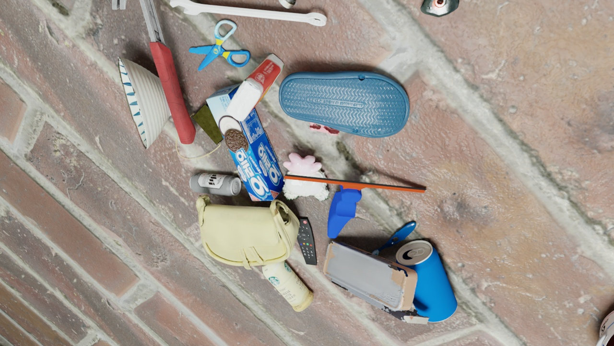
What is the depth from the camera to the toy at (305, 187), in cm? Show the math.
Edge pixels: (294, 152), (294, 199)
Real size across the line of sight ≈ 8.8 cm
Apparent size = 199 - 152 = 47 px
Focal length ≈ 440 px
Depth = focal length * real size / apparent size = 440 * 8.8 / 47 = 82.4 cm
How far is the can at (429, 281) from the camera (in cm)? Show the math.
Edge pixels: (411, 241), (442, 320)
Real size across the line of sight ≈ 16.2 cm
Apparent size = sqrt((442 - 411)^2 + (320 - 241)^2) = 85 px
Depth = focal length * real size / apparent size = 440 * 16.2 / 85 = 83.9 cm
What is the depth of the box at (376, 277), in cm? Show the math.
Edge pixels: (323, 265), (428, 318)
Real size across the line of sight ≈ 22.6 cm
Apparent size = sqrt((428 - 323)^2 + (318 - 265)^2) = 118 px
Depth = focal length * real size / apparent size = 440 * 22.6 / 118 = 84.3 cm
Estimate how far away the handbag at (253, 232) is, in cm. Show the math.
Edge pixels: (200, 231), (298, 231)
Real size across the line of sight ≈ 20.2 cm
Apparent size = 298 - 200 = 98 px
Depth = focal length * real size / apparent size = 440 * 20.2 / 98 = 90.7 cm
